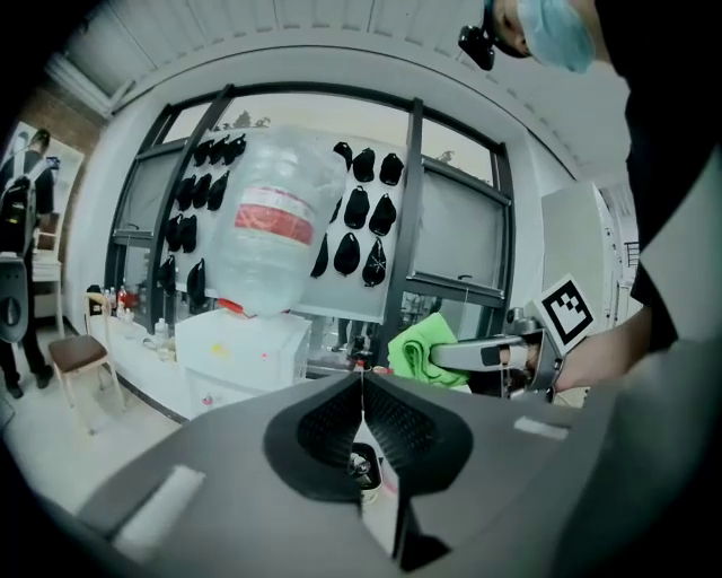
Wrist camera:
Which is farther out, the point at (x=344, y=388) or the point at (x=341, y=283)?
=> point at (x=341, y=283)
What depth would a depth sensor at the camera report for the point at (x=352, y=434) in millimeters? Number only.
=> 94
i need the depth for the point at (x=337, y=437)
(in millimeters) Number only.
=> 78
